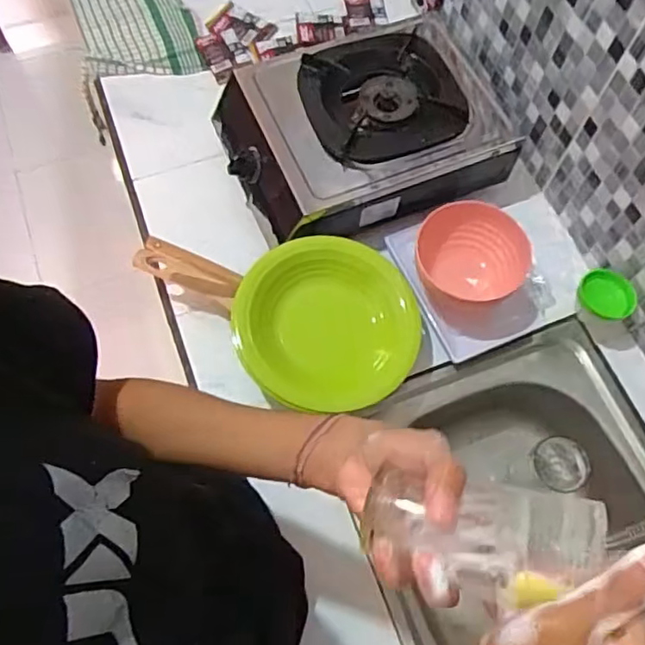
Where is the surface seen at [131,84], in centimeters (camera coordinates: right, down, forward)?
(-30.7, -38.4, 96.0)

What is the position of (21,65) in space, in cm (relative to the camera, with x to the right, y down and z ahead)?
(-97.8, -83.4, 194.1)

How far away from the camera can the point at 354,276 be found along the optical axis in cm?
75.2

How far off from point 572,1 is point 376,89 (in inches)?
10.48

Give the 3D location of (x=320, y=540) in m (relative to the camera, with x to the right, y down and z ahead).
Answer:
(-0.003, 0.255, 0.700)

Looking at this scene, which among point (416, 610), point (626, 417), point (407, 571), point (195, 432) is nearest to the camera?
point (407, 571)

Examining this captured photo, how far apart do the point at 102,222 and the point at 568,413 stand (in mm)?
1677

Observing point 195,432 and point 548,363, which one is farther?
point 548,363

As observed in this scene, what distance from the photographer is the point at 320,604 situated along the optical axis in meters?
0.685

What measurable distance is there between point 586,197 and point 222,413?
2.046 ft

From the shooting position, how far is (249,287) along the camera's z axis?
766 millimetres

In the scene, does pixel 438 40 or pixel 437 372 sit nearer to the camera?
pixel 437 372

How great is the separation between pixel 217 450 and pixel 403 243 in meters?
0.481

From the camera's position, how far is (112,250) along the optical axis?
79.77 inches

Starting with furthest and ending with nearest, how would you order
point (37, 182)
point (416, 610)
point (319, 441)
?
point (37, 182)
point (416, 610)
point (319, 441)

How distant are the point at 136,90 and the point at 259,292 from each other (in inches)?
17.32

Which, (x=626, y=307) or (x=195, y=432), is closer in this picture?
(x=195, y=432)

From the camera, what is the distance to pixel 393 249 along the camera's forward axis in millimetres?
849

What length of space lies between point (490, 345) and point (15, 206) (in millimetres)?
1741

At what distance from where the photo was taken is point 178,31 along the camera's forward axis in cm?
101.2

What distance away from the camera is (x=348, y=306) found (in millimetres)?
747

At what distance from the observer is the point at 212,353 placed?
2.693 ft

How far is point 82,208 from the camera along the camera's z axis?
199.6 centimetres
